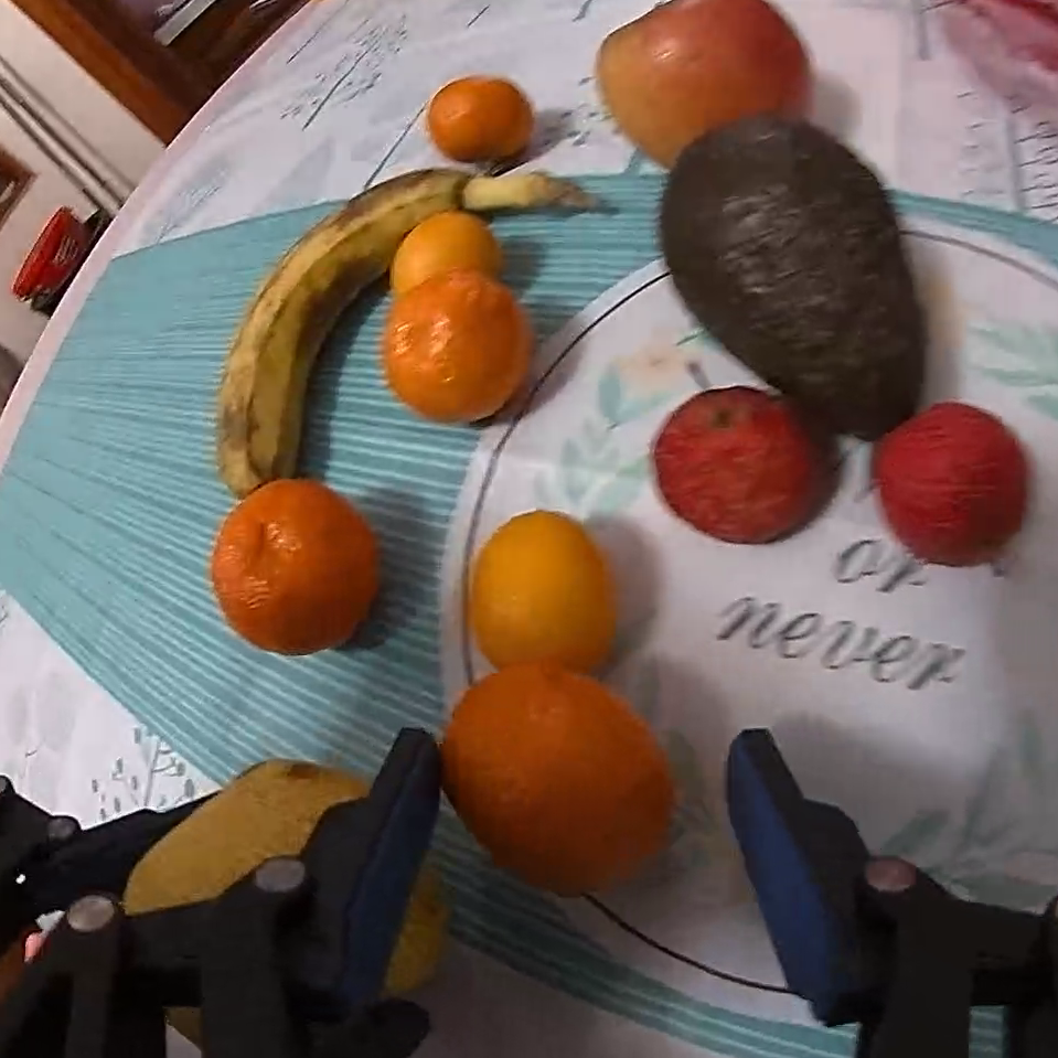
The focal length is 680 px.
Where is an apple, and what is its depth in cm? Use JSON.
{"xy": [712, 54], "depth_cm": 14.1}
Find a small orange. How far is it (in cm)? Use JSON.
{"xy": [558, 781], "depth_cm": 10.4}
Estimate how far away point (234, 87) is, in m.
0.41
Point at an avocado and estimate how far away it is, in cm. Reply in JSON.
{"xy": [779, 233], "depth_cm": 11.9}
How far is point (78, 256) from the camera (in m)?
0.94
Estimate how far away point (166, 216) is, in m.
0.34
